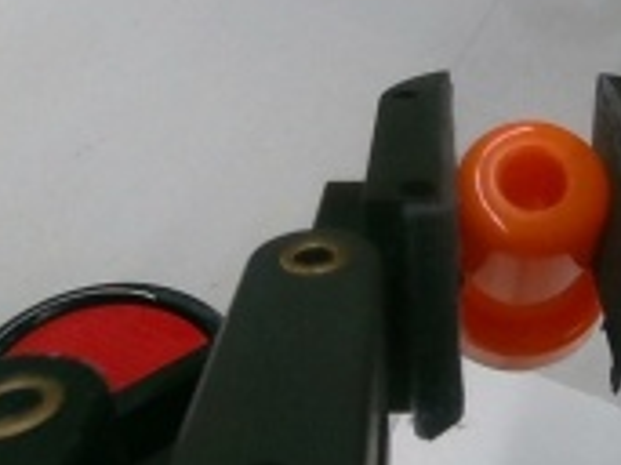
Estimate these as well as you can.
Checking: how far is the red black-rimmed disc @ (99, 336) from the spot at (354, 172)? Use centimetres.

approx 9.5 centimetres

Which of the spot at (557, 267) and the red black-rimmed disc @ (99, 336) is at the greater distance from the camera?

The red black-rimmed disc @ (99, 336) is deeper.

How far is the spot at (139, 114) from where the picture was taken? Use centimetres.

Roughly 27.2 centimetres.

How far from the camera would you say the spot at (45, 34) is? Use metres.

Roughly 0.297 metres.

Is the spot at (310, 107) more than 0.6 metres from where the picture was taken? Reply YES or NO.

NO

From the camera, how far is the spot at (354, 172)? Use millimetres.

It's about 259 millimetres away.

